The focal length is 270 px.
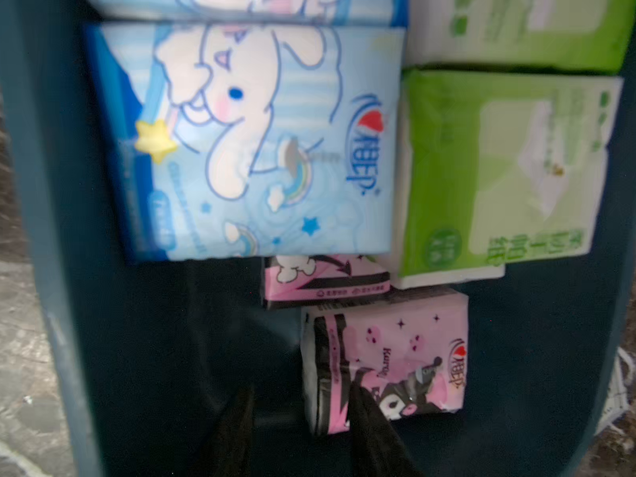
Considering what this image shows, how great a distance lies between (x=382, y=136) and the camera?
70 millimetres

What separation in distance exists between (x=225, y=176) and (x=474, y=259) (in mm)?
76

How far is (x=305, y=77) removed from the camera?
0.063m

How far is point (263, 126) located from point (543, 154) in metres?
0.083

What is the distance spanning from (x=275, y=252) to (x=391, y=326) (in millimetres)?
69

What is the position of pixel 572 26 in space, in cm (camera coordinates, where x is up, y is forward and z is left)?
(5.3, 7.9, -6.8)

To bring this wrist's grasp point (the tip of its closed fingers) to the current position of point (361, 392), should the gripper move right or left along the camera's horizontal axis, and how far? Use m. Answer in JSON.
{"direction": "right", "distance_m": 0.021}

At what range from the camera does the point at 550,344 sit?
11.5cm

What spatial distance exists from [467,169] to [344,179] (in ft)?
0.120

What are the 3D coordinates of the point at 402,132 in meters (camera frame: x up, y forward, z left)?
(0.026, 0.073, -0.022)

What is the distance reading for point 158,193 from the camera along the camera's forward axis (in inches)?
2.38

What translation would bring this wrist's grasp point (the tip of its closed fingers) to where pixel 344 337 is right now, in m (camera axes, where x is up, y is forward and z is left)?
(0.015, 0.015, -0.017)

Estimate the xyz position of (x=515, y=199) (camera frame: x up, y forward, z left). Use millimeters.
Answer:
(11, 86, -59)

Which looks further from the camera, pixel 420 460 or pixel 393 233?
pixel 420 460

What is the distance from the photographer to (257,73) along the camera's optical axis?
60 mm

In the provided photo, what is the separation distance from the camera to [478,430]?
0.401 ft

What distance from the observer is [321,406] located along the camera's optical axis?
106 millimetres

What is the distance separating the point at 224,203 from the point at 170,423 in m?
0.078

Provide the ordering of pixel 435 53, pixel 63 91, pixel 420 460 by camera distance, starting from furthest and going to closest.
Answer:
1. pixel 420 460
2. pixel 435 53
3. pixel 63 91

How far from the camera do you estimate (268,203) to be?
0.217 feet

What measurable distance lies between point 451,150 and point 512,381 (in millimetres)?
107

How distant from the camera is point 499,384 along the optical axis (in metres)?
0.128

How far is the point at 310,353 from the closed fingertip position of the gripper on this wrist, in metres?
0.021

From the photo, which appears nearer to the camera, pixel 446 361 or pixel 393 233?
pixel 393 233

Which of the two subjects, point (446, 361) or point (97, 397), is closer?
point (97, 397)

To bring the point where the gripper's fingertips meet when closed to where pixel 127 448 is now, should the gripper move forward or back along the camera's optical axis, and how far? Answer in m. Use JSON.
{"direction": "back", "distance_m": 0.030}

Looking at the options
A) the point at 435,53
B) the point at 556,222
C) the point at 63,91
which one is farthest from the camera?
the point at 556,222
